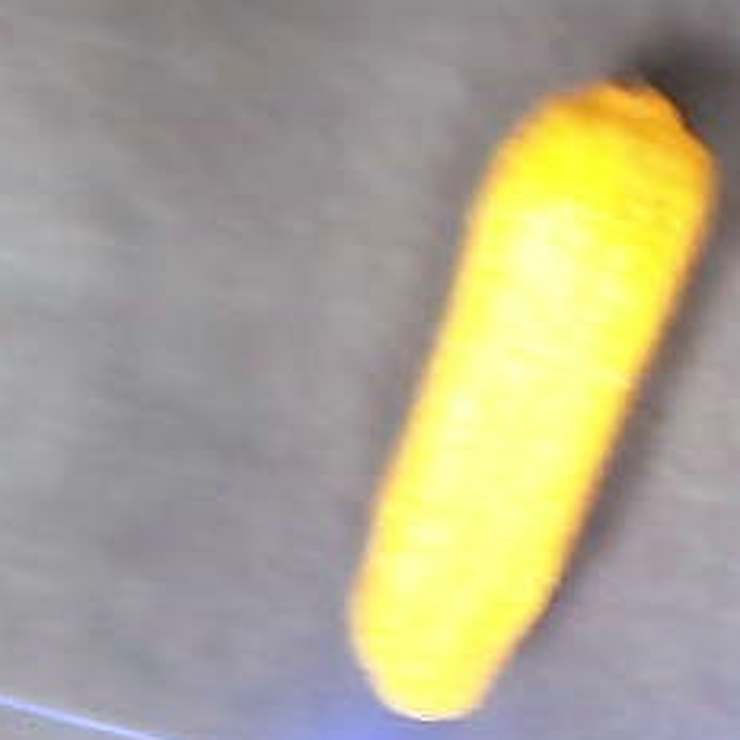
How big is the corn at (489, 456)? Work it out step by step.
Real span ≈ 13.8 cm
Endpoints: (386, 702), (644, 88)
Span in pixels = √((644 − 386)² + (702 − 88)²) = 666 px
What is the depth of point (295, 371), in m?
0.34
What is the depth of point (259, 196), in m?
0.34
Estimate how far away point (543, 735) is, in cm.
31.0
